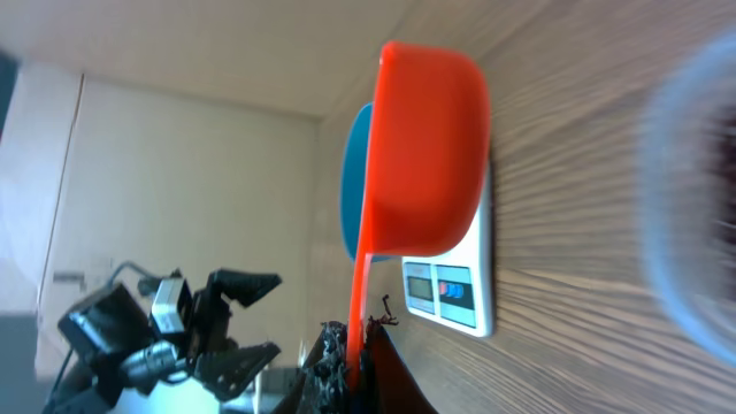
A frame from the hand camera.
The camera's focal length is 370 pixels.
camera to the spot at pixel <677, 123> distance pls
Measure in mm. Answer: Approx. 204 mm
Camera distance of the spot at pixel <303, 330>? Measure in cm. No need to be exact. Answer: Approx. 112 cm
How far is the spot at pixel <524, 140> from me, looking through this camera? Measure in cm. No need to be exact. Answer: Approx. 31 cm
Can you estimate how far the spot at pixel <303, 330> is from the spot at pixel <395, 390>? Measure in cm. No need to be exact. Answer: Approx. 113 cm
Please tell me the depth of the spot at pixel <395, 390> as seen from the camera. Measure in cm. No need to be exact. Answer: Approx. 6 cm
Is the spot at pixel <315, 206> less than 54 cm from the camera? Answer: No
